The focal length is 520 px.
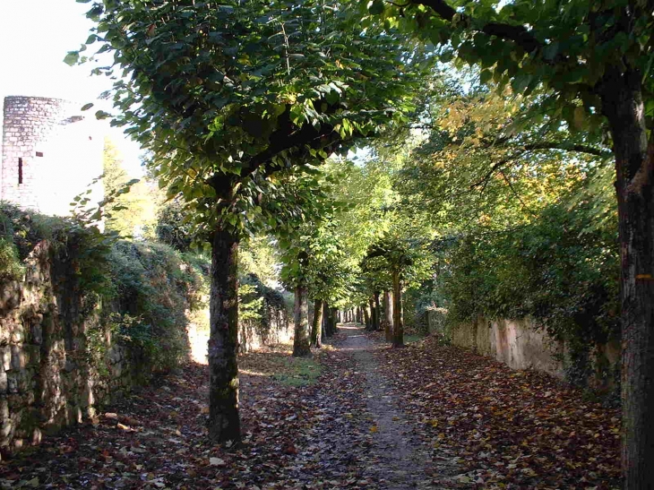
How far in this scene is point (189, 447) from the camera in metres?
7.36

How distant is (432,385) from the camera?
12430 mm

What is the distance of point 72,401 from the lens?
7352 millimetres

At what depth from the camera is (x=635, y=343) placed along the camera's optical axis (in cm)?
346

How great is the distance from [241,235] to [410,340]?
75.7 feet

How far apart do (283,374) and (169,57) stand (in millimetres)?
11523

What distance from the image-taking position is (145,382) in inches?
416

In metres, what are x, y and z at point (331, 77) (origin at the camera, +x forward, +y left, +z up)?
(6.27, -0.06, 2.03)

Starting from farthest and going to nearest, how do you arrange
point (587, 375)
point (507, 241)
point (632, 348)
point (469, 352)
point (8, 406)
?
point (469, 352)
point (507, 241)
point (587, 375)
point (8, 406)
point (632, 348)

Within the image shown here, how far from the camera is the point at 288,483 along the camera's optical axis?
6102 millimetres

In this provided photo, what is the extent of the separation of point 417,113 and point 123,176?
40237 millimetres

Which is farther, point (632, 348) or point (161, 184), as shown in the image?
point (161, 184)

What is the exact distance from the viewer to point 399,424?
8.89m

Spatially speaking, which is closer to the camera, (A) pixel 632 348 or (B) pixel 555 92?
(A) pixel 632 348

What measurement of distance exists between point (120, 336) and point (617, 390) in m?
8.11

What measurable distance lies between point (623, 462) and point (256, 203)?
5893 mm

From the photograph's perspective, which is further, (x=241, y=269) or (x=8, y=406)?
(x=241, y=269)

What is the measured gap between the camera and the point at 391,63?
22.5 ft

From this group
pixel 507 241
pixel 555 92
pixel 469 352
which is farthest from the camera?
pixel 469 352

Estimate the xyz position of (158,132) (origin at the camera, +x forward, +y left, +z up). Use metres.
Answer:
(6.21, 2.03, 1.36)

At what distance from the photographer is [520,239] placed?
11.2 metres

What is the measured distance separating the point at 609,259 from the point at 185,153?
671cm

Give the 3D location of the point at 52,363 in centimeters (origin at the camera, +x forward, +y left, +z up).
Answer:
(691, 367, -158)
